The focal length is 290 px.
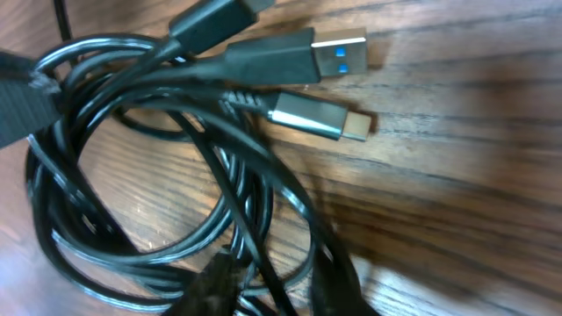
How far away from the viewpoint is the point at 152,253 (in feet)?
0.380

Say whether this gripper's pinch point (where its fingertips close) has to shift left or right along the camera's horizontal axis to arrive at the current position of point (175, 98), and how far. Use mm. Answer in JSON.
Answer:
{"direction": "left", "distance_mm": 36}

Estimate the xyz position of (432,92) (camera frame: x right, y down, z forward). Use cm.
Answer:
(4.3, -1.8, 7.8)

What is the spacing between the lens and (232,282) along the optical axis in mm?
84

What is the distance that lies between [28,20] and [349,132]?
0.820 feet

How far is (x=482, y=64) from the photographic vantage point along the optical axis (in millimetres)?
71

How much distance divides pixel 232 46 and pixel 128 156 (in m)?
0.118

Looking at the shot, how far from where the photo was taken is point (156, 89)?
0.321ft

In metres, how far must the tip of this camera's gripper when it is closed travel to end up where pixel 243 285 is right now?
0.030

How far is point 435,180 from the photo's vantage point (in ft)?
0.269

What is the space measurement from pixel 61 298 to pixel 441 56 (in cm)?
37.7

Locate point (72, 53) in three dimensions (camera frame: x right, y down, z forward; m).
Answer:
(-0.067, -0.034, 0.091)

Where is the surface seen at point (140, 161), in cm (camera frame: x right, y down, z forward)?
(-7.9, 0.2, 16.1)

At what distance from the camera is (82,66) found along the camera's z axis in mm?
97

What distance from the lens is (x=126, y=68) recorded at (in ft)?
0.306

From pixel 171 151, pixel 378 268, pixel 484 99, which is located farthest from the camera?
pixel 171 151

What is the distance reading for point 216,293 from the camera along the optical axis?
0.210 ft

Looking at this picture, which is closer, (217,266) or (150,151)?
(217,266)

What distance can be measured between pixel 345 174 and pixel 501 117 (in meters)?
0.045

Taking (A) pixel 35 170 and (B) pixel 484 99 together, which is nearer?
(B) pixel 484 99

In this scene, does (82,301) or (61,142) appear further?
(82,301)

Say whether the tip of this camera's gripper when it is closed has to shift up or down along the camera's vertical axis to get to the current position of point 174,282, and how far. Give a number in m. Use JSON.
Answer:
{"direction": "down", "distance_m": 0.018}

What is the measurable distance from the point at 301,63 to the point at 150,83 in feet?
0.182

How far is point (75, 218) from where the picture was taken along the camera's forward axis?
0.384 ft

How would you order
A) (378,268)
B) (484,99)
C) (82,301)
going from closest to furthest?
(484,99) → (378,268) → (82,301)

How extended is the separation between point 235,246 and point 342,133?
0.214 feet

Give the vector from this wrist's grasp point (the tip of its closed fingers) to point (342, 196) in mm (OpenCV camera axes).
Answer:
(22, -21, 4)
